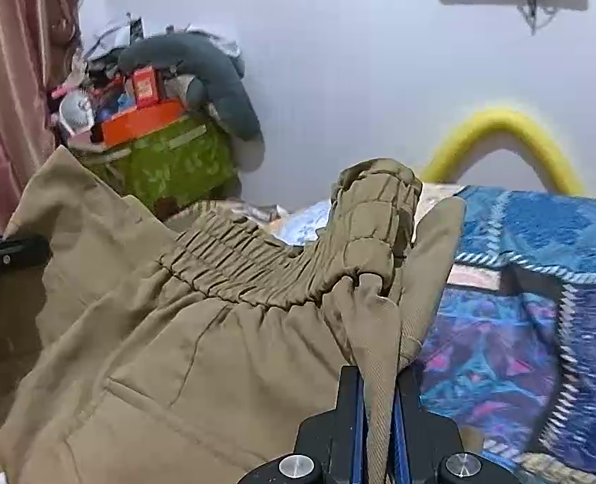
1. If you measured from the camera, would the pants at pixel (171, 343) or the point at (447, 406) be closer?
pants at pixel (171, 343)
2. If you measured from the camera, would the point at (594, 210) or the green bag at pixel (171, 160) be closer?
point at (594, 210)
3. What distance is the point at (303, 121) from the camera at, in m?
1.549
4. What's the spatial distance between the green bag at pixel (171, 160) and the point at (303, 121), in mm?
488
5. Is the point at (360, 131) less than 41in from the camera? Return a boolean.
False
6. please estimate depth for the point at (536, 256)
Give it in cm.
47.8
